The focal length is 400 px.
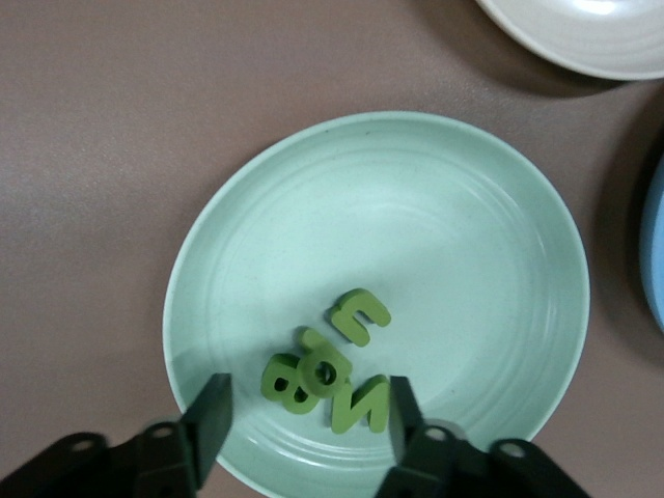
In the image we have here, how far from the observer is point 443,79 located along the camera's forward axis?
0.185m

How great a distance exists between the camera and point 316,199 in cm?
18.5

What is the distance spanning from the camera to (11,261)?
18.0cm

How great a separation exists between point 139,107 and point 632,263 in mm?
264

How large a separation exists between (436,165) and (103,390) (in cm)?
19.6

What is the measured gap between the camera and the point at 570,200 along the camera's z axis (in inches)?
8.18

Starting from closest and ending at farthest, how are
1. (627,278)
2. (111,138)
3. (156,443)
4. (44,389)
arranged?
(156,443), (111,138), (44,389), (627,278)

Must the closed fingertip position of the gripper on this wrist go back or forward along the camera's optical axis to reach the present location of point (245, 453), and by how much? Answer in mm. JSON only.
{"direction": "forward", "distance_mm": 32}

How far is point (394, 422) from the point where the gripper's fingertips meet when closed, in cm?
3.9

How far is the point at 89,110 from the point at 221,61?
6.0 cm

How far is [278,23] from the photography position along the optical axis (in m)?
0.171

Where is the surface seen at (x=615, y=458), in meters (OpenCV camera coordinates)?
(0.179, 0.131, 0.255)

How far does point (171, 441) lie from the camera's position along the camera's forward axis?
0.371ft

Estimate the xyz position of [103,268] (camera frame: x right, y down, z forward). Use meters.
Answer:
(-0.108, 0.007, 0.186)

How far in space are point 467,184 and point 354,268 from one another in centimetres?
6.6

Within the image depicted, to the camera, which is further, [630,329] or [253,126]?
[630,329]

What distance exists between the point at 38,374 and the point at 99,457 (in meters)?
0.118

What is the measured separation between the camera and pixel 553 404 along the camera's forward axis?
20.3 cm

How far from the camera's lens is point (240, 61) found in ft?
0.566

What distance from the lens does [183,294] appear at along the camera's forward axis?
0.171 metres

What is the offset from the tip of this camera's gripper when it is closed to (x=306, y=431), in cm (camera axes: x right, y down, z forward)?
(-0.5, 3.2, 4.8)

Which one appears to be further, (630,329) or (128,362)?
(630,329)

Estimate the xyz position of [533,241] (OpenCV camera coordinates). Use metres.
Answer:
(0.096, -0.006, 0.193)

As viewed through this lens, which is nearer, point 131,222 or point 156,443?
point 156,443

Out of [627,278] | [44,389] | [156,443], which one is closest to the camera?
[156,443]

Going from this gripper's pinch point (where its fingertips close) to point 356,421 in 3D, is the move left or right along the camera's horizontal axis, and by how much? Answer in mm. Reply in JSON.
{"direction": "right", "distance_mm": 22}

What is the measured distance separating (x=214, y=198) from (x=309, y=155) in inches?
1.72
